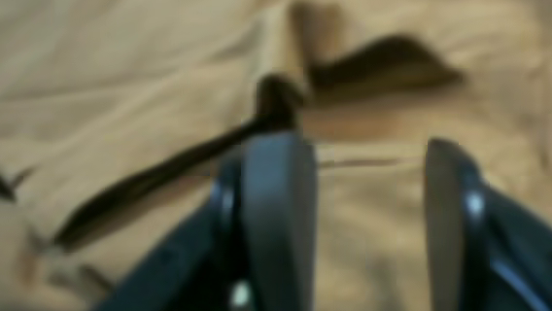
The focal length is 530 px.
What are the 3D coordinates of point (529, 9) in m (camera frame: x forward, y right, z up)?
(0.186, 0.091, 0.053)

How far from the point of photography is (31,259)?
21.4 cm

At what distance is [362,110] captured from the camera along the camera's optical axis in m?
0.19

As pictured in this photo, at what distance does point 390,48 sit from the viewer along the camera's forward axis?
0.20 metres

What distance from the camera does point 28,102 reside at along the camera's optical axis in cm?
26.4

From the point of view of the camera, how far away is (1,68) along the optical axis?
278mm

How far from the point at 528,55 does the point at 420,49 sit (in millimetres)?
38

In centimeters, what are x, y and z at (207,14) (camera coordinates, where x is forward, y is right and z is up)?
(24.5, -2.7, 6.0)

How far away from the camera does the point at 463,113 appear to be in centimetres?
18.0

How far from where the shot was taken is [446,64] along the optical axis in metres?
0.19

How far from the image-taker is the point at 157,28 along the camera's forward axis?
0.25 metres

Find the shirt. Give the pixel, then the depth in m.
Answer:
[35, 58], 0.272 m

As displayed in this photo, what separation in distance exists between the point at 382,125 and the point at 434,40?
39mm
